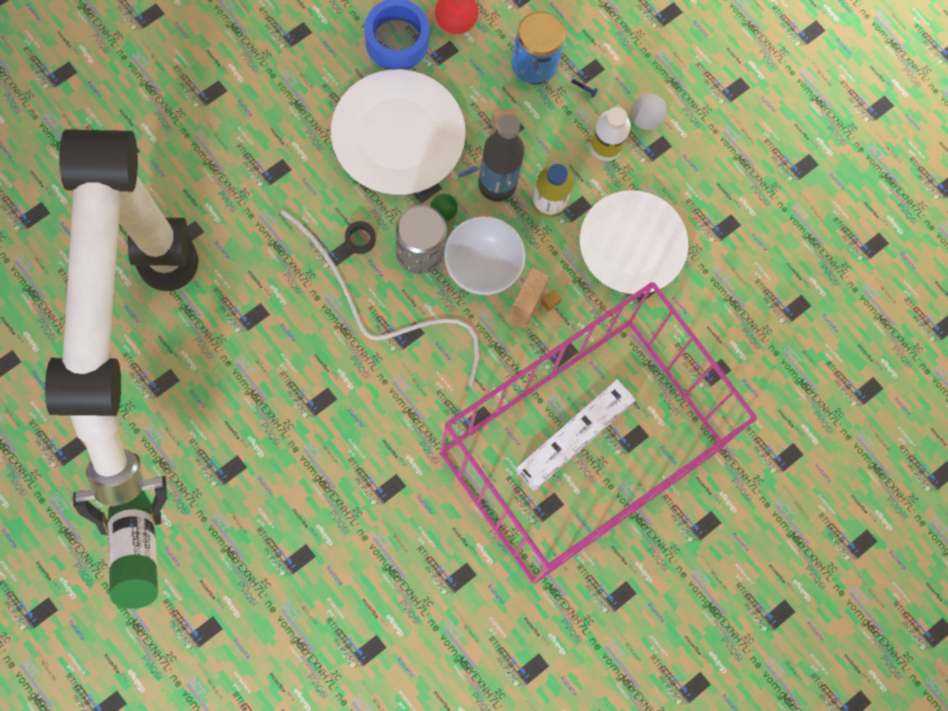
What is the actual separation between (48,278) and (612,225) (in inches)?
33.85

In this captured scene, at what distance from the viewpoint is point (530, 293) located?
7.024ft

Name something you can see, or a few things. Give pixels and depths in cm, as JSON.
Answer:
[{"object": "bowl", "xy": [484, 255], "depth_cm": 224.2}]

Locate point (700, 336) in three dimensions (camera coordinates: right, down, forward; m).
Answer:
(0.345, -0.029, 2.234)

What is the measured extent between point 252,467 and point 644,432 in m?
0.584

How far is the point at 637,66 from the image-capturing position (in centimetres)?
234.0

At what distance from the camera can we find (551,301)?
7.241 ft

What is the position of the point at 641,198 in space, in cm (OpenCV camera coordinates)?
(25.9, -24.3, 226.5)

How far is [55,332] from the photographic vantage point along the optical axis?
2.177 m

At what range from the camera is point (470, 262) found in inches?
88.10

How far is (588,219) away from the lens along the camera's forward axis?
2249 millimetres

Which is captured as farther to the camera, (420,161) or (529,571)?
(420,161)

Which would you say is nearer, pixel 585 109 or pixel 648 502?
pixel 648 502

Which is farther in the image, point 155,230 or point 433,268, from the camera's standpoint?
point 433,268

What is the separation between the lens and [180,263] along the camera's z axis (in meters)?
2.106

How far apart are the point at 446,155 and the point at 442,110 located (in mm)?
75

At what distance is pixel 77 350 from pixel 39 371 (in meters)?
0.486

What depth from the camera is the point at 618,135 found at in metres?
2.213
